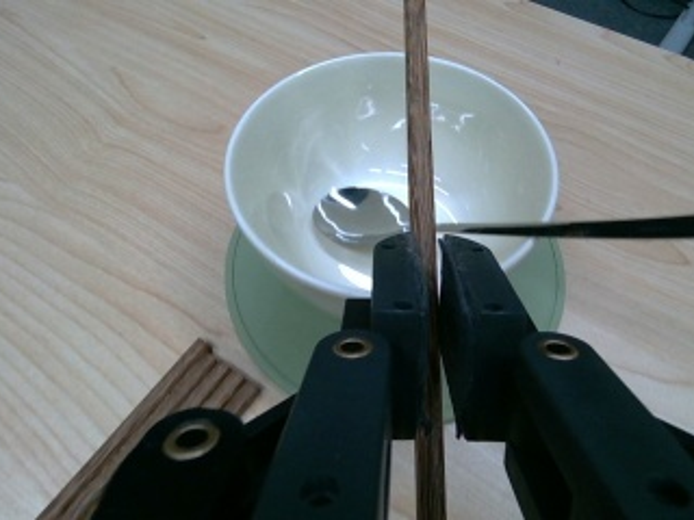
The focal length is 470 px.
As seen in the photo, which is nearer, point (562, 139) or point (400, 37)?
point (562, 139)

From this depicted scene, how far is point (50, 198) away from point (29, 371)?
3.82 inches

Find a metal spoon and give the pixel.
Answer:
[365,213]

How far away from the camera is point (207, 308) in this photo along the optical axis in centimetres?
22.1

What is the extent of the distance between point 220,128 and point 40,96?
0.118 metres

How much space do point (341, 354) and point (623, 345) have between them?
0.589 ft

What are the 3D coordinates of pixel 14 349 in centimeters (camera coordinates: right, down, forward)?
(-14.2, 3.9, 21.5)

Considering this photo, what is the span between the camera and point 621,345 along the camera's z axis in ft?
0.652

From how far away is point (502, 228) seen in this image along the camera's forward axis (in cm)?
15.8

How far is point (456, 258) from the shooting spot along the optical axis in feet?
0.305

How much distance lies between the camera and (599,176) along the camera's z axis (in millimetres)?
252

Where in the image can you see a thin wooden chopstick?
(415, 107)

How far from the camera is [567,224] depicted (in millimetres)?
140

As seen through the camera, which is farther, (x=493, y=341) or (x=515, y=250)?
(x=515, y=250)

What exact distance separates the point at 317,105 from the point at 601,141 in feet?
0.567

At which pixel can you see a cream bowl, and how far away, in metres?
(387, 152), 0.231 metres

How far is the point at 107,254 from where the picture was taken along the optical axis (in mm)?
240

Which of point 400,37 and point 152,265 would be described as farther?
point 400,37

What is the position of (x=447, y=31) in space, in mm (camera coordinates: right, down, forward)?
(72, -164, 330)

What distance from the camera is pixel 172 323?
0.217 m

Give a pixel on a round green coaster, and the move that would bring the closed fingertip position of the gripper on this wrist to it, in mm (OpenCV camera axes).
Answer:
(267, 302), offset (-54, 12, 105)
